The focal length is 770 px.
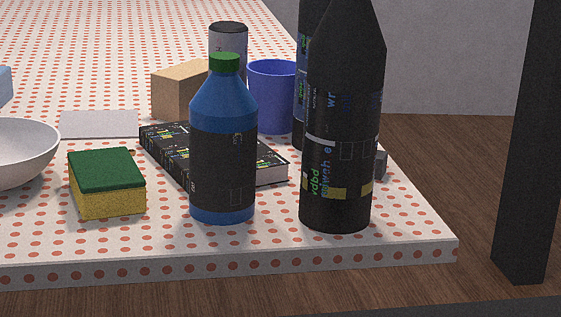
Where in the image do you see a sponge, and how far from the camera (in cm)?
(106, 183), 78.8 cm

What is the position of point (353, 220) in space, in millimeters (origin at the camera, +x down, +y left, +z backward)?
(63, -74, -785)

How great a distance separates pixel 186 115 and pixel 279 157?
21.0 centimetres

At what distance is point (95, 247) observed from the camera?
74.0 centimetres

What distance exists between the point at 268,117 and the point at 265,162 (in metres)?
0.145

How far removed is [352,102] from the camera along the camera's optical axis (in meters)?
0.731

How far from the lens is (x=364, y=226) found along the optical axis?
799mm

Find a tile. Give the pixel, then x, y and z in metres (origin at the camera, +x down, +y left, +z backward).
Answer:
(98, 124), at (-0.046, 0.243, -1.035)

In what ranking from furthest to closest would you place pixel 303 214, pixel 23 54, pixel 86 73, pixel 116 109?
pixel 23 54 > pixel 86 73 > pixel 116 109 > pixel 303 214

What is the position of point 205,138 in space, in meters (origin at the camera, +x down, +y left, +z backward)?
(-0.020, 0.074, -0.759)

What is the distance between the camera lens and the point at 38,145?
905 mm

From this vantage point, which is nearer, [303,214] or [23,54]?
[303,214]

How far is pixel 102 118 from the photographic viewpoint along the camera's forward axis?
105.6 centimetres

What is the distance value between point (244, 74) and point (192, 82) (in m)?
0.072

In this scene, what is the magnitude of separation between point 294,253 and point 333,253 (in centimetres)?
4.1

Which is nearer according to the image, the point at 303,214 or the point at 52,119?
the point at 303,214

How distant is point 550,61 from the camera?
2.224 meters

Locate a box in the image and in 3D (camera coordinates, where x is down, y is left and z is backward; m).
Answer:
(176, 89), at (-0.093, 0.139, -1.036)

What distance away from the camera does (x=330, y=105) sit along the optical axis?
28.96 inches

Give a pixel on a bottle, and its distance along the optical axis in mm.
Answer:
(222, 146), 758 mm

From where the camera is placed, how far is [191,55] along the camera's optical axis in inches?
54.15
